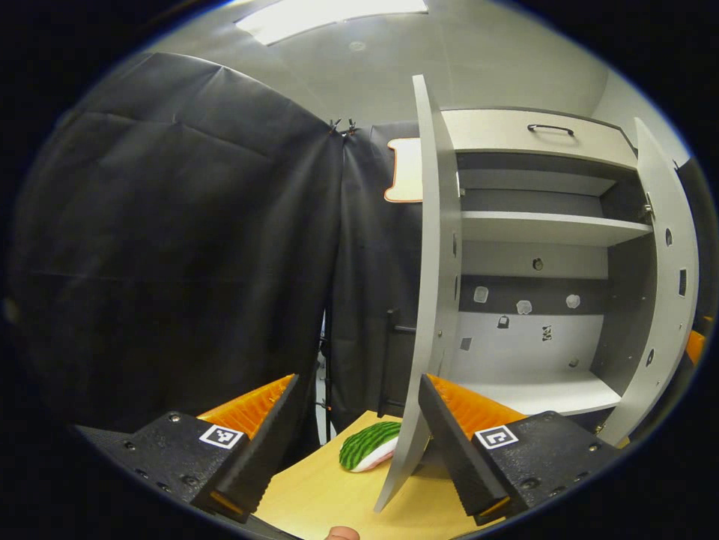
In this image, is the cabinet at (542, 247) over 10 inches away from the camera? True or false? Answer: true
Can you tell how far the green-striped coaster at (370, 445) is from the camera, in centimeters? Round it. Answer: 45 centimeters
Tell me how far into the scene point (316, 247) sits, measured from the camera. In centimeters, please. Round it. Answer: 70 centimeters
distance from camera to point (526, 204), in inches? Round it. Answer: 21 inches
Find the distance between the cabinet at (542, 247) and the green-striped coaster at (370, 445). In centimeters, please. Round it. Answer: 74 centimeters
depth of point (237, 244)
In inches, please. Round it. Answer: 19 inches
